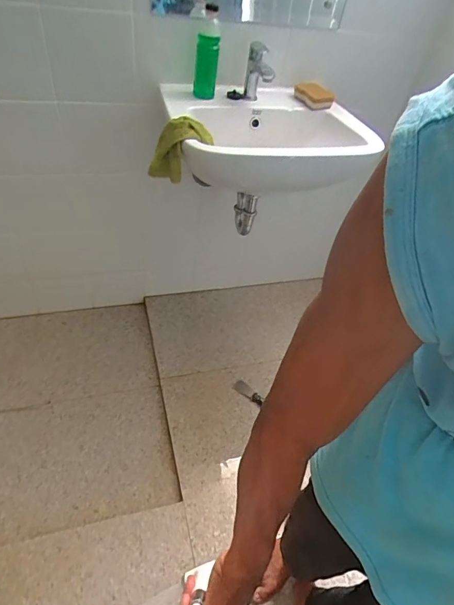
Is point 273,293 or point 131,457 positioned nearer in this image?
point 131,457

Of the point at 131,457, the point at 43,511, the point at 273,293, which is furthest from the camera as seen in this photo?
the point at 273,293

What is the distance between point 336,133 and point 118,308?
1019 mm

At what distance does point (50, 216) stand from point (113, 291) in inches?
15.90

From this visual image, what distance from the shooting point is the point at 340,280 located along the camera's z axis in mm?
254

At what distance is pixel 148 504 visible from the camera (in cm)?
107.9

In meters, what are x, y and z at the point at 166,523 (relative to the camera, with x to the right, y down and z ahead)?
(-0.162, 0.590, 1.023)

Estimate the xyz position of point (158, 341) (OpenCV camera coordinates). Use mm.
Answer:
(-257, 147, 1437)

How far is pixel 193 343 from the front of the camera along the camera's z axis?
144.5cm

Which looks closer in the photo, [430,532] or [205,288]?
[430,532]

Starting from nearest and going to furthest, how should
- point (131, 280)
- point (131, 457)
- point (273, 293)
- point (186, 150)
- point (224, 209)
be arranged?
point (186, 150) → point (131, 457) → point (224, 209) → point (131, 280) → point (273, 293)

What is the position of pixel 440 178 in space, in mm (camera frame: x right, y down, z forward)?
(99, -58, 182)

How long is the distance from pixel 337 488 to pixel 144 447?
0.860 metres

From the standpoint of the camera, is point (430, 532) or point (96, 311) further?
point (96, 311)

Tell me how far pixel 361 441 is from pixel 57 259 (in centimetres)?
126.7

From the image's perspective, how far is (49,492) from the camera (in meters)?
1.076

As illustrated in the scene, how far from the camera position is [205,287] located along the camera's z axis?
1.645m

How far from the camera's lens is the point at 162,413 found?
4.189 feet

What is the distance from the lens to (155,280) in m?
1.544

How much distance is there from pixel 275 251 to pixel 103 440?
3.091ft

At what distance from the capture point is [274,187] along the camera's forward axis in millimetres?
975

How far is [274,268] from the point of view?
1.651 meters

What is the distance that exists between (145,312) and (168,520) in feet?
2.619
